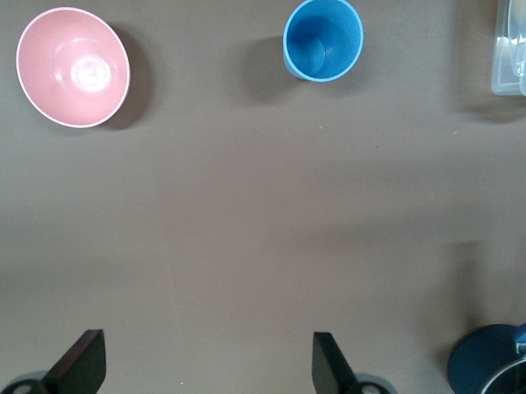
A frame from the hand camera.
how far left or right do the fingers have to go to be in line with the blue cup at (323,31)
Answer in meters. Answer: 0.122 metres to the right.
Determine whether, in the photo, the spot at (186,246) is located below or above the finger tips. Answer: Above.
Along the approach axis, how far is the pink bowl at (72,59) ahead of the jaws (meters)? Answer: 0.320 metres.
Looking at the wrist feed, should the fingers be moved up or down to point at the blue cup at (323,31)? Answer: Up.
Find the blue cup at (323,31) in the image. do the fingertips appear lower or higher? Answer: Lower.
